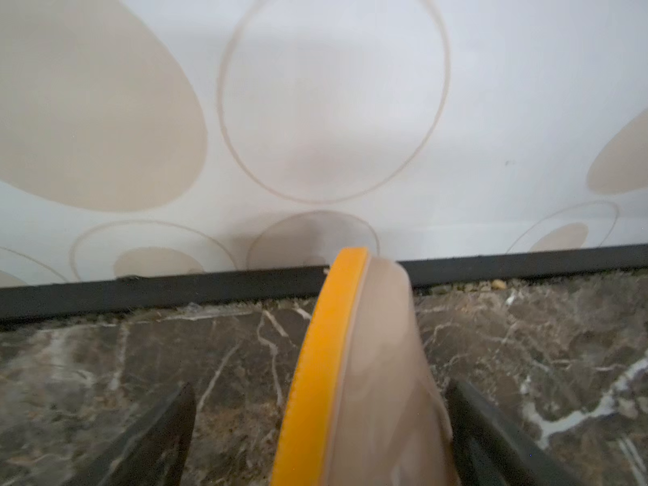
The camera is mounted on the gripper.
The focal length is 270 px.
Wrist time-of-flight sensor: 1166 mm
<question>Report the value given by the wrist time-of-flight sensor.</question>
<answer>1166 mm</answer>
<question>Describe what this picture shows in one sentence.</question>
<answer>An orange and beige object with a tapered top is in front of a pale surface patterned with beige circles and ovals, with a dark strip and brown, white-veined marble-look stone below.</answer>
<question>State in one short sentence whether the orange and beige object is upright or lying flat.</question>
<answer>It looks upright, with its narrow end pointing up.</answer>
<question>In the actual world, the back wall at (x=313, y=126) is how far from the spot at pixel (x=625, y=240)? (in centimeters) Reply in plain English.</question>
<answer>approx 32.8cm</answer>
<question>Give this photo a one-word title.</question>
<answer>Marble</answer>
